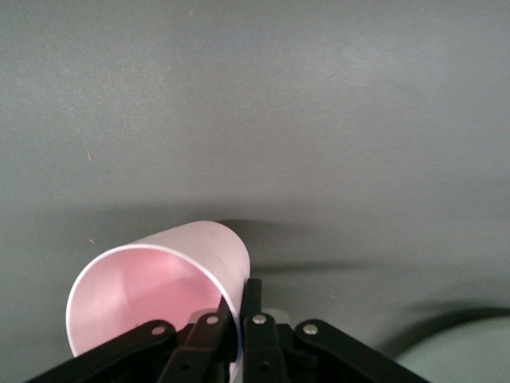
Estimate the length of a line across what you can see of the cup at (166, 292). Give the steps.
Physical size: about 7.2 cm
Endpoints: (77, 278), (241, 304)
Apparent size = sqrt((241 - 77)^2 + (304 - 278)^2) = 166 px
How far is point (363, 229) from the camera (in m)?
0.213
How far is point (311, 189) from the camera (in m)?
0.209
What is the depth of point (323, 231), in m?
0.214
